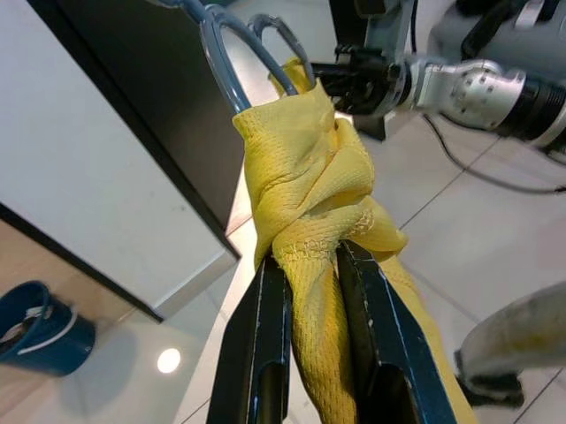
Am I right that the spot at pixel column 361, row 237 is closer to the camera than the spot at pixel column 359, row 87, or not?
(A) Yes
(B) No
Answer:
A
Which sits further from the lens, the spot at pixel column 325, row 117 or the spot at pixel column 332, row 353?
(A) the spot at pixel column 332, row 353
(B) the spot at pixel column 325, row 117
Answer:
B
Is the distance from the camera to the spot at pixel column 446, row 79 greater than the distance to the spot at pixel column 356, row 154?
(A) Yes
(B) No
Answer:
A
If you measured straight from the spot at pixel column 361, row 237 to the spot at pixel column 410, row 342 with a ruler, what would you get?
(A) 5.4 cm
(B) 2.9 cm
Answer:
A
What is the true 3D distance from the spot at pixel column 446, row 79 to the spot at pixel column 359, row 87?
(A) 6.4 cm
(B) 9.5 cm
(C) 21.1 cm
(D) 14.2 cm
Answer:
B
